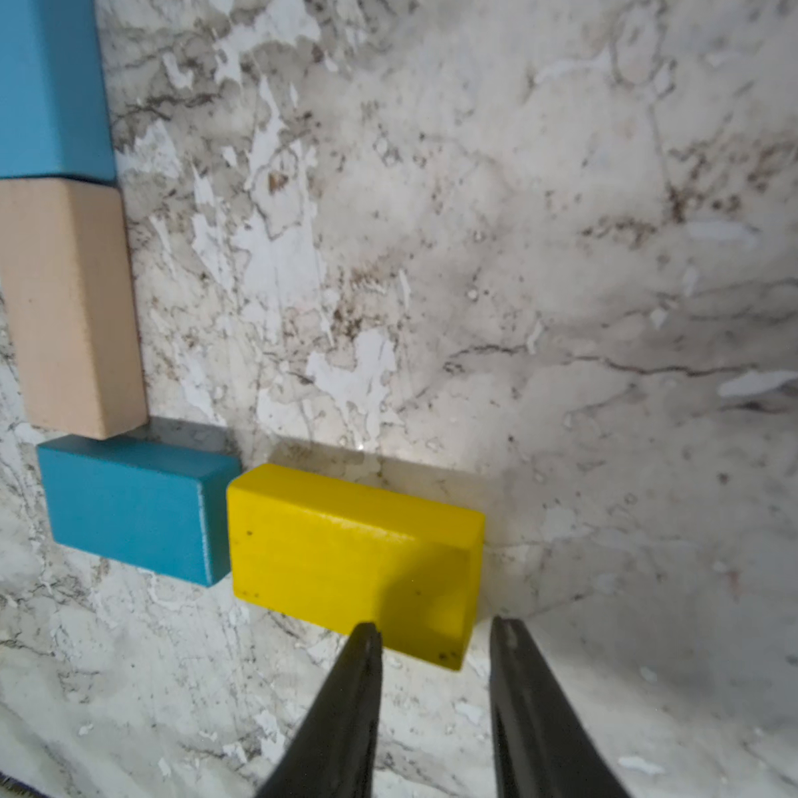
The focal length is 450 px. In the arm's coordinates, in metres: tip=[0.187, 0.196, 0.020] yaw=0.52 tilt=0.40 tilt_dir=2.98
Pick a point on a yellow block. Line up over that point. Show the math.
Yellow block: at (345, 552)
Going straight down, the gripper lands at: (428, 651)
Gap right in the image ≈ -0.019 m
Gap up in the image ≈ 0.019 m
Image right, in the arm's axes = (cos(yaw), sin(yaw)) = (cos(0.52), sin(0.52)) = (0.868, 0.497)
Image up, in the arm's axes = (-sin(yaw), cos(yaw)) = (-0.497, 0.868)
Move = gap right * image right + gap up * image up = -0.019 * (0.868, 0.497) + 0.019 * (-0.497, 0.868) = (-0.026, 0.007) m
Target = tip + move = (0.187, 0.196) + (-0.026, 0.007) = (0.161, 0.203) m
Distance to move = sqrt((-0.026)^2 + 0.007^2) = 0.027 m
Lined up before the move (within 0.02 m)? 0.027 >= 0.02, so no
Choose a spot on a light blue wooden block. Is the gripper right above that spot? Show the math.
Light blue wooden block: at (137, 500)
Going straight down, the gripper lands at: (428, 651)
Gap right in the image ≈ -0.081 m
Gap up in the image ≈ 0.019 m
Image right, in the arm's axes = (cos(yaw), sin(yaw)) = (cos(0.52), sin(0.52)) = (0.868, 0.497)
Image up, in the arm's axes = (-sin(yaw), cos(yaw)) = (-0.497, 0.868)
Move = gap right * image right + gap up * image up = -0.081 * (0.868, 0.497) + 0.019 * (-0.497, 0.868) = (-0.080, -0.024) m
Target = tip + move = (0.187, 0.196) + (-0.080, -0.024) = (0.107, 0.172) m
Distance to move = sqrt((-0.080)^2 + (-0.024)^2) = 0.084 m
Lined up (within 0.02 m)? 0.084 >= 0.02, so no
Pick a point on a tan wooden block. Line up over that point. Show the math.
Tan wooden block: at (57, 220)
Going straight down, the gripper lands at: (428, 651)
Gap right in the image ≈ -0.093 m
Gap up in the image ≈ 0.085 m
Image right, in the arm's axes = (cos(yaw), sin(yaw)) = (cos(0.52), sin(0.52)) = (0.868, 0.497)
Image up, in the arm's axes = (-sin(yaw), cos(yaw)) = (-0.497, 0.868)
Move = gap right * image right + gap up * image up = -0.093 * (0.868, 0.497) + 0.085 * (-0.497, 0.868) = (-0.123, 0.028) m
Target = tip + move = (0.187, 0.196) + (-0.123, 0.028) = (0.064, 0.224) m
Distance to move = sqrt((-0.123)^2 + 0.028^2) = 0.126 m
Lined up before the move (within 0.02 m)? 0.126 >= 0.02, so no
